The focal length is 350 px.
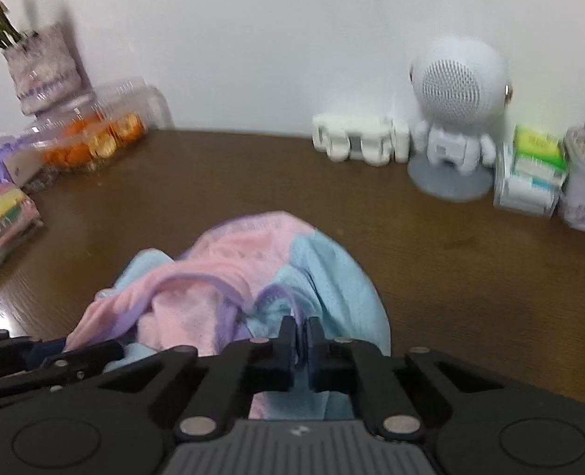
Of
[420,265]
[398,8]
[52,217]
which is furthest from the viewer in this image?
[52,217]

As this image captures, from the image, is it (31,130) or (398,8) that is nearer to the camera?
(398,8)

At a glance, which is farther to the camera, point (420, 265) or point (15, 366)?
point (420, 265)

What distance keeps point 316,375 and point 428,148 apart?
0.844 ft

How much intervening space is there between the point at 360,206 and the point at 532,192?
0.150 metres

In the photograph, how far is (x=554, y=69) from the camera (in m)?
0.215

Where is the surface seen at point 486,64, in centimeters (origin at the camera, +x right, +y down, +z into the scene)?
(14.1, -12.8, 20.3)

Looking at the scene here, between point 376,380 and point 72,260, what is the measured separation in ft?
1.054

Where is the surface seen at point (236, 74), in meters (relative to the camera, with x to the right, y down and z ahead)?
(-0.071, -0.201, 0.394)

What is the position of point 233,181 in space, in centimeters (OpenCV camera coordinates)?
(-5.9, -5.6, 34.2)

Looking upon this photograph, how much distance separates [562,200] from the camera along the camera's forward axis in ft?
0.743

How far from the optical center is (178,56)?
0.413 meters

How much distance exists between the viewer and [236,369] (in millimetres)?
80

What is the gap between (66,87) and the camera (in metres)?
0.497

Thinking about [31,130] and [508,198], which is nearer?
[508,198]

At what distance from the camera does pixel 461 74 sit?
213 millimetres

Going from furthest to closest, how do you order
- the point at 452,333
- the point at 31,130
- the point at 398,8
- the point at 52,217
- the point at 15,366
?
the point at 31,130 → the point at 52,217 → the point at 398,8 → the point at 452,333 → the point at 15,366

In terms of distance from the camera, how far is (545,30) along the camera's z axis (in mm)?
198

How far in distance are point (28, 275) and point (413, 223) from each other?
0.374m

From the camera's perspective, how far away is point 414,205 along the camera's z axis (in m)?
0.273

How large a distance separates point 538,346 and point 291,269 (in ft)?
0.506

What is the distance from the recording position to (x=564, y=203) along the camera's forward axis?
0.742ft

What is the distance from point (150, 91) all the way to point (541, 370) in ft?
1.861
